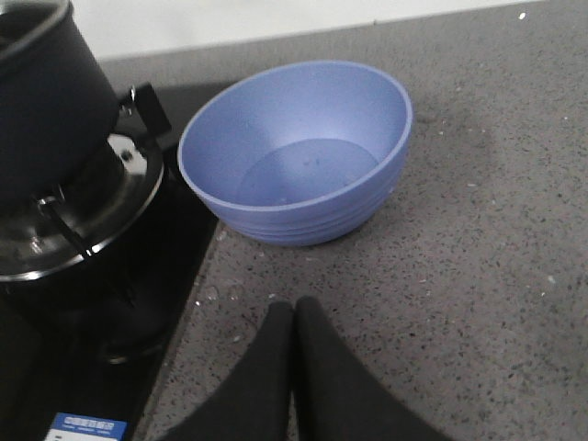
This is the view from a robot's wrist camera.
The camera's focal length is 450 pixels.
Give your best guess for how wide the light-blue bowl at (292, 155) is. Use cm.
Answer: Approx. 13.8 cm.
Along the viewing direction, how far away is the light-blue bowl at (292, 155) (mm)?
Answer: Approx. 349 mm.
